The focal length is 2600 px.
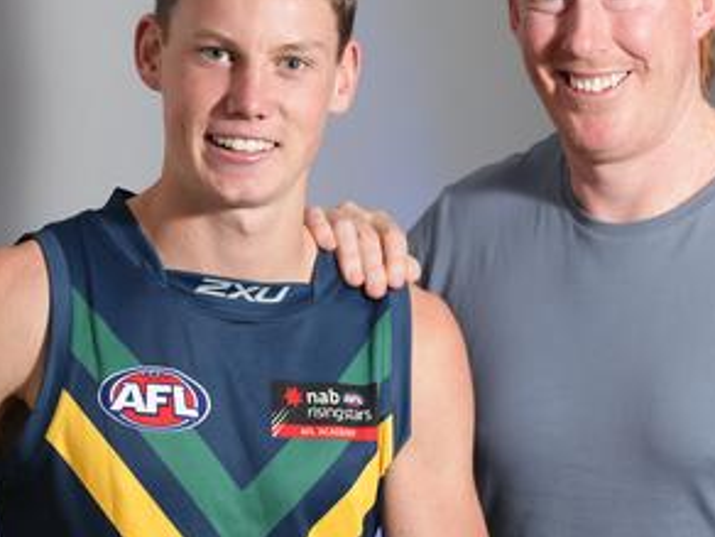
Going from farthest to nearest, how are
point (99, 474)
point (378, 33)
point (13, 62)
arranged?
1. point (378, 33)
2. point (13, 62)
3. point (99, 474)

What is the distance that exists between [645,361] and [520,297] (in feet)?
0.53

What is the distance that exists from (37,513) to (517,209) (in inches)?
24.9

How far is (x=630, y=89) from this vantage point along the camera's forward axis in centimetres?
248

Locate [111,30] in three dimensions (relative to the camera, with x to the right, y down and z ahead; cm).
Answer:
(-34, -33, 363)

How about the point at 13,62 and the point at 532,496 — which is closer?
the point at 532,496

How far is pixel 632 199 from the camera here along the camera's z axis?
2527 mm

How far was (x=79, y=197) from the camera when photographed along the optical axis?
11.9 ft

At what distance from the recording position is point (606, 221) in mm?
2543

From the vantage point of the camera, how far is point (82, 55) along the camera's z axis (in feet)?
11.7

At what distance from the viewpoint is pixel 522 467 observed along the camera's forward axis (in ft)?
8.24

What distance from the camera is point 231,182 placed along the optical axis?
226cm

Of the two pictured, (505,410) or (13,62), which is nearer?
(505,410)

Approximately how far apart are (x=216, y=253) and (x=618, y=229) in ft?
1.40

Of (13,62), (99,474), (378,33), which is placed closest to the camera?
(99,474)

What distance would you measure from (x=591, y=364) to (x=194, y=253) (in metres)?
0.42

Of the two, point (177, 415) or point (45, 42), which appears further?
point (45, 42)

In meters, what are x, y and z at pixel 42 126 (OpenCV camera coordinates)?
(-0.42, -0.19, 3.52)

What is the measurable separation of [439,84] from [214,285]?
212 centimetres

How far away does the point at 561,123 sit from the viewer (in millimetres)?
2520

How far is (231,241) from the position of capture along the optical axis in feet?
7.63

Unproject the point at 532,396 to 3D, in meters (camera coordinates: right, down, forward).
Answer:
(0.17, 0.12, 2.52)

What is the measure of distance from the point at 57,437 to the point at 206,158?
0.90ft
